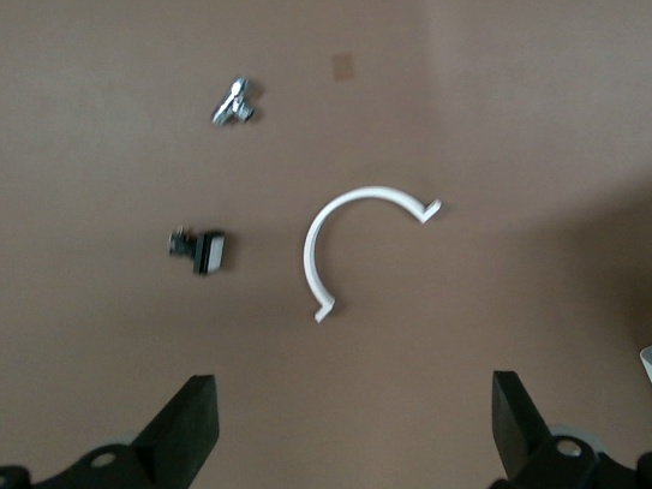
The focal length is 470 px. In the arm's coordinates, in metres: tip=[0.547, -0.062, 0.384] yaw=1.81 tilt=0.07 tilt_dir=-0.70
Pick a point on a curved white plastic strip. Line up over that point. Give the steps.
Curved white plastic strip: pixel (387, 194)
Going straight down, the gripper lands at: (398, 215)
Gap right in the picture: about -0.011 m
Gap up in the picture: about 0.026 m
Picture right, in the arm's axes = (cos(yaw), sin(yaw)) = (cos(1.81), sin(1.81)) = (-0.237, 0.972)
Picture up, in the arm's axes = (-sin(yaw), cos(yaw)) = (-0.972, -0.237)
Move = gap right * picture right + gap up * picture up = -0.011 * (-0.237, 0.972) + 0.026 * (-0.972, -0.237) = (-0.023, -0.017) m
New position = tip + move = (0.547, -0.062) + (-0.023, -0.017) = (0.524, -0.079) m
Distance to move = sqrt((-0.023)^2 + (-0.017)^2) = 0.029 m
Lined up to begin with (within 0.02 m)? 0.029 >= 0.02, so no
